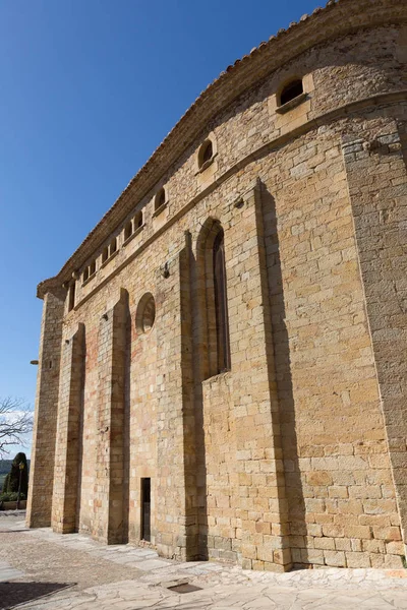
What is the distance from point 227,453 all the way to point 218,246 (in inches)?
172

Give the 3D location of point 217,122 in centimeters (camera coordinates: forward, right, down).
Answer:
(1009, 30, -402)

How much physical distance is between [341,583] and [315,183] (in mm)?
5958

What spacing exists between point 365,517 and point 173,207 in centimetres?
784

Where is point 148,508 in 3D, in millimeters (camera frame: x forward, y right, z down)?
(10570, -1280, 4709)

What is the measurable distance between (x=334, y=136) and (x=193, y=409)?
5.69 metres

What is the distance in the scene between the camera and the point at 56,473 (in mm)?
15383

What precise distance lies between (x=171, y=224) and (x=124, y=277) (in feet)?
9.89

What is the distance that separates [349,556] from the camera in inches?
243

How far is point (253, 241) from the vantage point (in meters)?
8.27

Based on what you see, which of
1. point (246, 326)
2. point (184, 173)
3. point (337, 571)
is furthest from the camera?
point (184, 173)

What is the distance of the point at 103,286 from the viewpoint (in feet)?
49.0

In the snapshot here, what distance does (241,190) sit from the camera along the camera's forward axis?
905cm

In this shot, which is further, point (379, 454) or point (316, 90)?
point (316, 90)

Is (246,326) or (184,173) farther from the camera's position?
(184,173)

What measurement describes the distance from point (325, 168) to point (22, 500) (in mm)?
25648

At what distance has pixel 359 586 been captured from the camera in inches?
217

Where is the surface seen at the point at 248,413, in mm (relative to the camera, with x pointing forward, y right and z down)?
(7621, 754, 1804)

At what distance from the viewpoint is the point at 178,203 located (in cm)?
1099

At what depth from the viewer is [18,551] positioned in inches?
431

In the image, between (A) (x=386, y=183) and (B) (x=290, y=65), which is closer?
(A) (x=386, y=183)

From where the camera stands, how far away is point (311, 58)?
336 inches

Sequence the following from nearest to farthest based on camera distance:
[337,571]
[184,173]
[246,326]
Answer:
[337,571] < [246,326] < [184,173]
